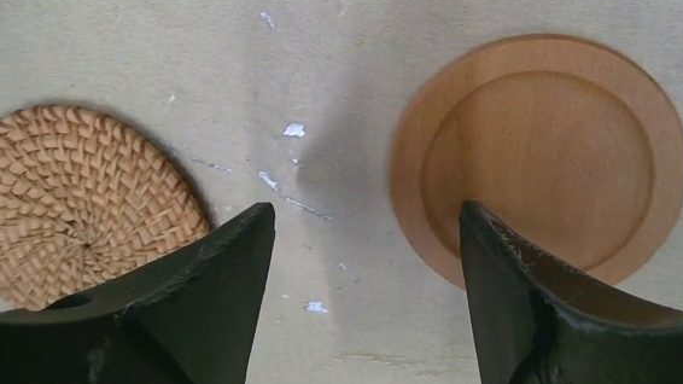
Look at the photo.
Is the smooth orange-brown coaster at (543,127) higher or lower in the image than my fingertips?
The smooth orange-brown coaster at (543,127) is higher in the image.
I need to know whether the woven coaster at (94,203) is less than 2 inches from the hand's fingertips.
No.
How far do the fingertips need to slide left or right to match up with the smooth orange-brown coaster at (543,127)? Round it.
For the smooth orange-brown coaster at (543,127): 2 inches right.
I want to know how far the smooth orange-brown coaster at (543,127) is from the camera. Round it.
6 inches.
